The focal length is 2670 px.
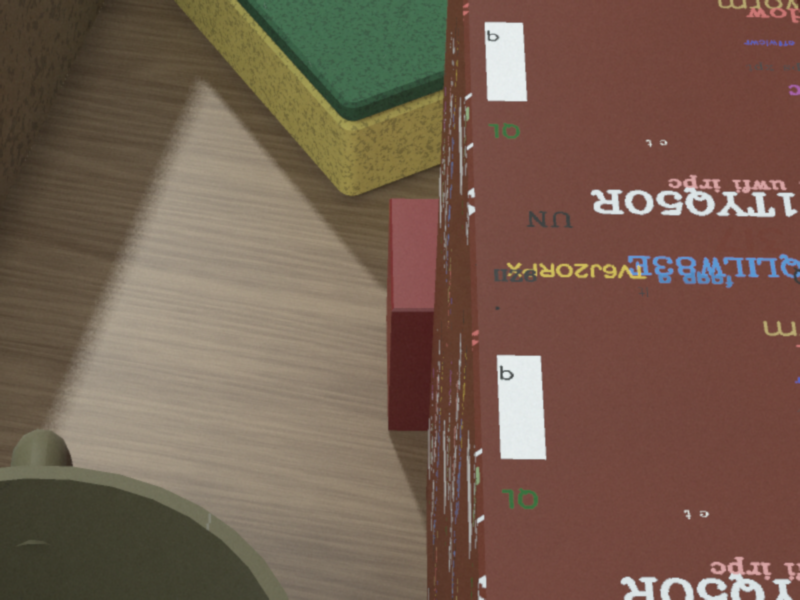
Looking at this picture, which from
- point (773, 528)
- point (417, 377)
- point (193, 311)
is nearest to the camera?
point (773, 528)

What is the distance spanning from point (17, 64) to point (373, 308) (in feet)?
0.346

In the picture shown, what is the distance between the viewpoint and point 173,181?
660 millimetres

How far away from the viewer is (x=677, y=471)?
344 millimetres

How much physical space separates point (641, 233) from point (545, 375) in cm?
3.2

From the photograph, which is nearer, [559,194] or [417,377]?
[559,194]

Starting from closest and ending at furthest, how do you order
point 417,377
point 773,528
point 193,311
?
point 773,528
point 417,377
point 193,311

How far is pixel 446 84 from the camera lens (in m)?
0.492

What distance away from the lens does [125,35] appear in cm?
70.1

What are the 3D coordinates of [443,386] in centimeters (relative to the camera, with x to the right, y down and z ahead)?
(0.8, 1.6, 48.0)

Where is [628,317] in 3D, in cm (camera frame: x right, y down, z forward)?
(3.1, 0.2, 36.5)

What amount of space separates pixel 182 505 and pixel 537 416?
4.36 inches

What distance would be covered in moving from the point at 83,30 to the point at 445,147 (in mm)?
228

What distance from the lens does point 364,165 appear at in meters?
0.649

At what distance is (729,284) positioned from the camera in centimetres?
37.0

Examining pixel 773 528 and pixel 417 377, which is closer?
pixel 773 528

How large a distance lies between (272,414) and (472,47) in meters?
0.210

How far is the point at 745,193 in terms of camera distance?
0.384 m

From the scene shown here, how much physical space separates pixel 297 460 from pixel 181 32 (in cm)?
15.7

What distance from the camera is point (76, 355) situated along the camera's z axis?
0.615 meters

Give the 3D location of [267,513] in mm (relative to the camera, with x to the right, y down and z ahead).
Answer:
(-29, 47, 582)

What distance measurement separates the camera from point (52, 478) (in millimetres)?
449

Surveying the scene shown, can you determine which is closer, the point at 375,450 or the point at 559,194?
the point at 559,194
